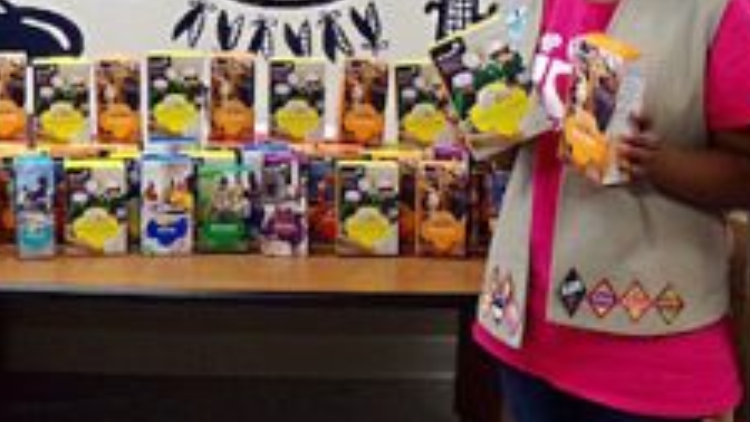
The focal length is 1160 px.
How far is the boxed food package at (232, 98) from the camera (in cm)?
274.6
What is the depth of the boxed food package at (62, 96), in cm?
274.0
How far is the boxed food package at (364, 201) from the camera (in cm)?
255.5
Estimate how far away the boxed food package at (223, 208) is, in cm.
258.6
